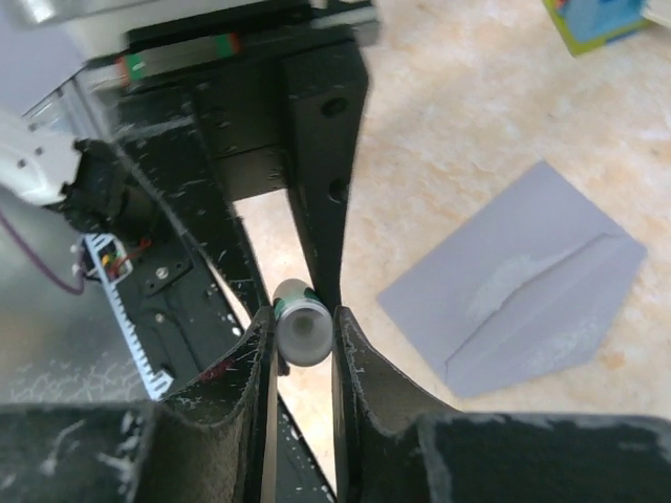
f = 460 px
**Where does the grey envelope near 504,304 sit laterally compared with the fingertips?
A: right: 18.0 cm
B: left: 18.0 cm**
A

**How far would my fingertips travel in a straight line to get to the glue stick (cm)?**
0.9 cm

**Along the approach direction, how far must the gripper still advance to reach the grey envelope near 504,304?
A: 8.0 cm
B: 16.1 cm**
B

